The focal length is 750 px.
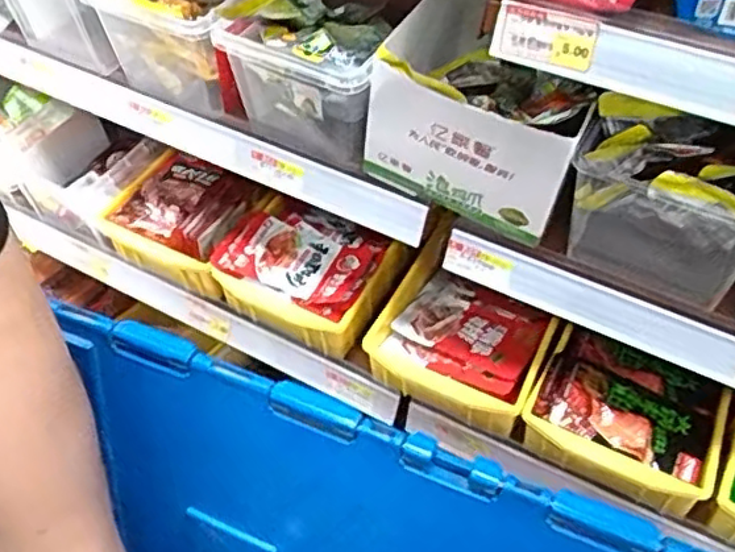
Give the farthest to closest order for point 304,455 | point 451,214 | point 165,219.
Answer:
point 165,219
point 451,214
point 304,455

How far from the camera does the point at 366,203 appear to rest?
0.712 meters

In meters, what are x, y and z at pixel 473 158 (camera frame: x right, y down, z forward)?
(0.087, -0.097, 0.610)

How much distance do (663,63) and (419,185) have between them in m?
0.231

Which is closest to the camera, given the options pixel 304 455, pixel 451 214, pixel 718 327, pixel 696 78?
pixel 304 455

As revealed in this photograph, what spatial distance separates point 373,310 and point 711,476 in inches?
15.12

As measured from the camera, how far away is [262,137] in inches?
29.12

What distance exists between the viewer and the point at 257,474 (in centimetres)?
43.4

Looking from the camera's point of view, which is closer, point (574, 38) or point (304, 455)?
point (304, 455)

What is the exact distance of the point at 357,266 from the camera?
2.766 feet

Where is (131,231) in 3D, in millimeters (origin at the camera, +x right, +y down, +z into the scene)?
(-288, -55, 904)

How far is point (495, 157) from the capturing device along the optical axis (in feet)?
1.934

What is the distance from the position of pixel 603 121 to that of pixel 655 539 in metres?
0.358

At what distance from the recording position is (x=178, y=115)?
2.542 ft

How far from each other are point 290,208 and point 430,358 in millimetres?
261

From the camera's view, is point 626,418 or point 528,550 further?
point 626,418

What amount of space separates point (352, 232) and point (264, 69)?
0.300 metres

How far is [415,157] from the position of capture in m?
0.647

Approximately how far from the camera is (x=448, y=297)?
0.868 m

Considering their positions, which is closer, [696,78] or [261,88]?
[696,78]

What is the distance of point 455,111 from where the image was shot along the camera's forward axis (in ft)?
1.882

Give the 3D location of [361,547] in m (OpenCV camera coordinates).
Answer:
(-0.003, 0.152, 0.430)

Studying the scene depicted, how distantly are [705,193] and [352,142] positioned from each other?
0.305 meters
